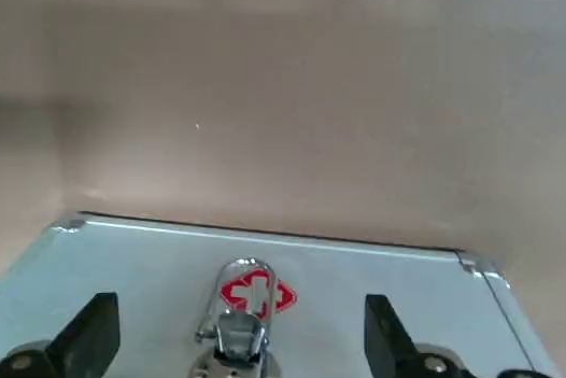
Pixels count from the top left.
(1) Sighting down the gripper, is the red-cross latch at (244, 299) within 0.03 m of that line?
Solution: yes
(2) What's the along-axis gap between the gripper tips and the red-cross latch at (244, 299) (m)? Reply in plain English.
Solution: About 0.028 m.
